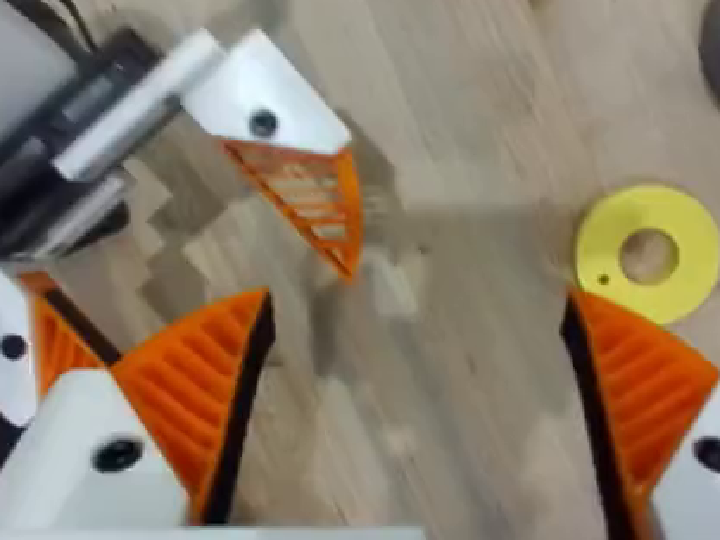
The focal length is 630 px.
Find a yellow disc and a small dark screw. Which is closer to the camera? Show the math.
Yellow disc: pixel (648, 206), depth ~ 38.6 cm
Small dark screw: pixel (11, 344), depth ~ 24.5 cm
Compare the depths: 24.5 < 38.6
Answer: small dark screw
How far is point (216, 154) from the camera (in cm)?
41.0
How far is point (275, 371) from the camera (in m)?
0.426
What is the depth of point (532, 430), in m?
0.422
